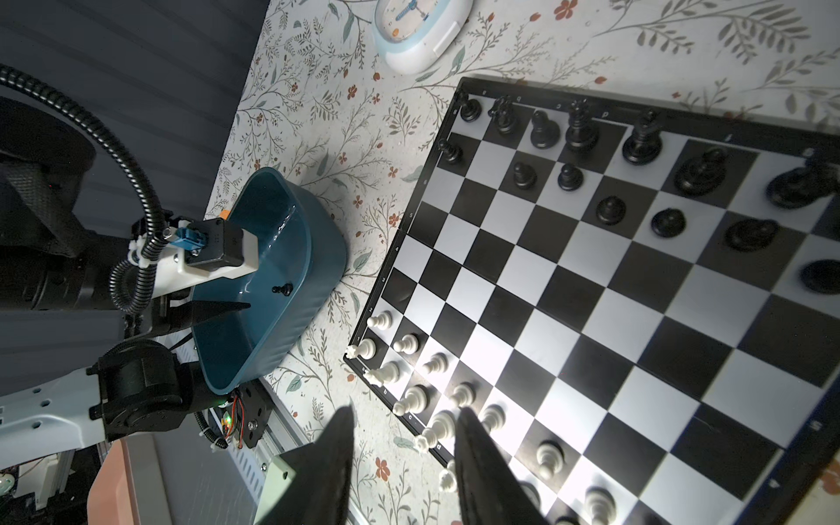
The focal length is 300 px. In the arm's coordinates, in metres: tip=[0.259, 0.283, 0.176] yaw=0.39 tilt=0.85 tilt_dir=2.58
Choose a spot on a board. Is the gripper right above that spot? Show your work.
Board: pixel (652, 352)
Going straight down, the gripper lands at: (513, 362)
Gap right in the image ≈ 0.081 m
Gap up in the image ≈ 0.011 m
Image right, in the arm's axes = (cos(yaw), sin(yaw)) = (cos(0.39), sin(0.39)) = (0.925, 0.380)
Image up, in the arm's axes = (-sin(yaw), cos(yaw)) = (-0.380, 0.925)
Move = gap right · image right + gap up · image up = 0.081 · (0.925, 0.380) + 0.011 · (-0.380, 0.925) = (0.071, 0.041) m
Goal = tip + move = (0.259, 0.283) + (0.071, 0.041) = (0.330, 0.324) m
Length of the move = √(0.071² + 0.041²) = 0.082 m
Lined up (within 0.02 m)? 0.082 ≥ 0.02, so no
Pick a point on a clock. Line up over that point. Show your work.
Clock: pixel (415, 26)
Going straight down, the gripper lands at: (513, 362)
Gap right in the image ≈ -0.065 m
Gap up in the image ≈ 0.292 m
Image right, in the arm's axes = (cos(yaw), sin(yaw)) = (cos(0.39), sin(0.39)) = (0.925, 0.380)
Image up, in the arm's axes = (-sin(yaw), cos(yaw)) = (-0.380, 0.925)
Move = gap right · image right + gap up · image up = -0.065 · (0.925, 0.380) + 0.292 · (-0.380, 0.925) = (-0.171, 0.245) m
Goal = tip + move = (0.259, 0.283) + (-0.171, 0.245) = (0.088, 0.528) m
Length of the move = √((-0.171)² + 0.245²) = 0.299 m
Lined up already (within 0.02 m)? 0.299 ≥ 0.02, so no
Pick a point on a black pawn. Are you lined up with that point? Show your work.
Black pawn: pixel (669, 221)
Going straight down, the gripper lands at: (513, 362)
Gap right in the image ≈ 0.096 m
Gap up in the image ≈ 0.081 m
Image right, in the arm's axes = (cos(yaw), sin(yaw)) = (cos(0.39), sin(0.39)) = (0.925, 0.380)
Image up, in the arm's axes = (-sin(yaw), cos(yaw)) = (-0.380, 0.925)
Move = gap right · image right + gap up · image up = 0.096 · (0.925, 0.380) + 0.081 · (-0.380, 0.925) = (0.058, 0.111) m
Goal = tip + move = (0.259, 0.283) + (0.058, 0.111) = (0.317, 0.394) m
Length of the move = √(0.058² + 0.111²) = 0.125 m
Lined up (within 0.02 m)? 0.125 ≥ 0.02, so no
